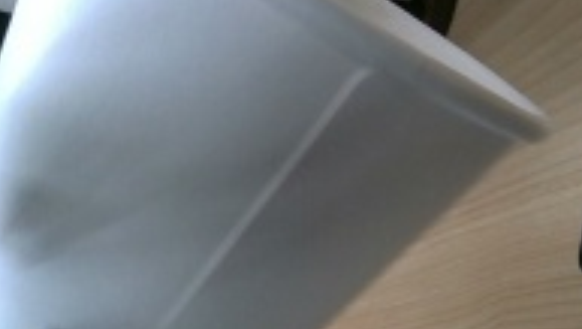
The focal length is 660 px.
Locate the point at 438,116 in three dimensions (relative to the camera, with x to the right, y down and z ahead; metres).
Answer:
(0.017, -0.006, 0.080)

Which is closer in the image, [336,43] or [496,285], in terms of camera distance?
[336,43]

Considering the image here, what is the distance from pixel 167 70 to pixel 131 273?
0.098 feet

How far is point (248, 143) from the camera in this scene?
0.080 metres

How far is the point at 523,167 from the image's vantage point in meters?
0.257

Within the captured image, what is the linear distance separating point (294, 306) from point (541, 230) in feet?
0.565

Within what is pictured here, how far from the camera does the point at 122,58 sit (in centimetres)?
8.1

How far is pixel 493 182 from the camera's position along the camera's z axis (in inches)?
10.70

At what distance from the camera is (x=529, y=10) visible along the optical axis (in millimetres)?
260

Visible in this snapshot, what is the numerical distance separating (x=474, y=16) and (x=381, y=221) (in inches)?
8.74

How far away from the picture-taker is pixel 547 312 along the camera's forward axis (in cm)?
24.0

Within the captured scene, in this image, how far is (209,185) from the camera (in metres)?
0.084

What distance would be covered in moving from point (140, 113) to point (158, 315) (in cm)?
3.0

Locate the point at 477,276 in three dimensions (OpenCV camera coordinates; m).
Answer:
(0.072, 0.043, 0.274)

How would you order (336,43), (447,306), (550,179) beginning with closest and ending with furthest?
(336,43) < (550,179) < (447,306)

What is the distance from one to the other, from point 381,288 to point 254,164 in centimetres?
26.9

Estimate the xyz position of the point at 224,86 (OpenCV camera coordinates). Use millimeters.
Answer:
(-8, -9, 77)

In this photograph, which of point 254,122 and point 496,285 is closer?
point 254,122

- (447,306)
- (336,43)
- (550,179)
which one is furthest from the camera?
(447,306)

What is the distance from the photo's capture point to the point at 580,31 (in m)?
0.236

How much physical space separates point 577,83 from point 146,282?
19.2 cm

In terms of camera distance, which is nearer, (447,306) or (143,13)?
(143,13)

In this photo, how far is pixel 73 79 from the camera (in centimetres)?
8.5
